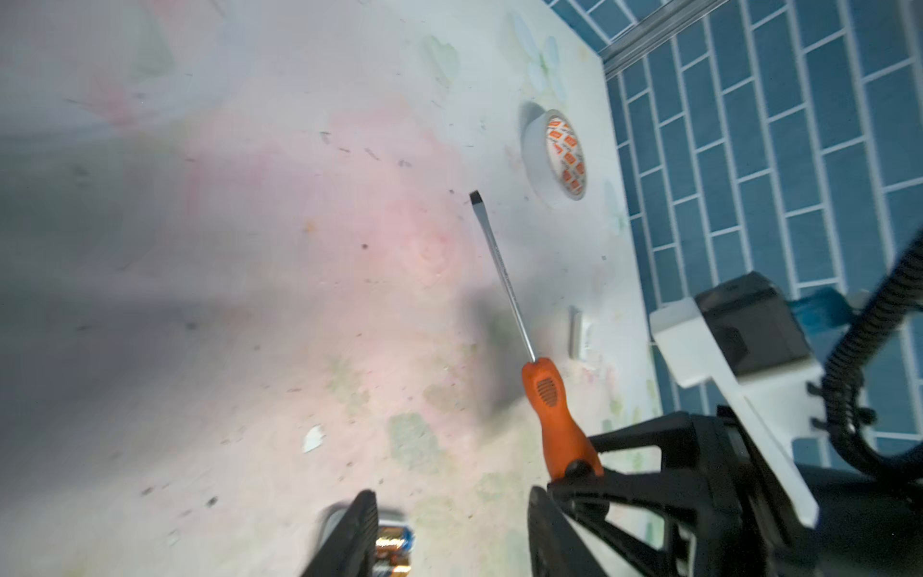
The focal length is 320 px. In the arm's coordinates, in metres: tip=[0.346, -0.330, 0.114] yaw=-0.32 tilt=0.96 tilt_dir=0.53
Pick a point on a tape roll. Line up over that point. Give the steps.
Tape roll: pixel (555, 183)
Spot straight below the gripper: (309, 452)
Gap right in the image ~ 0.216 m
Gap up in the image ~ 0.218 m
Image right, in the arm's axes = (cos(yaw), sin(yaw)) = (cos(-0.32), sin(-0.32)) = (0.949, -0.315)
Image up, in the arm's axes = (-sin(yaw), cos(yaw)) = (0.315, 0.949)
Move = gap right * image right + gap up * image up = 0.216 * (0.949, -0.315) + 0.218 * (0.315, 0.949) = (0.274, 0.139) m
New position = tip + move = (0.346, -0.330) + (0.274, 0.139) = (0.620, -0.191) m
Distance to move = sqrt(0.274**2 + 0.139**2) = 0.307 m
Lined up to begin with (within 0.02 m)? 0.307 >= 0.02, so no
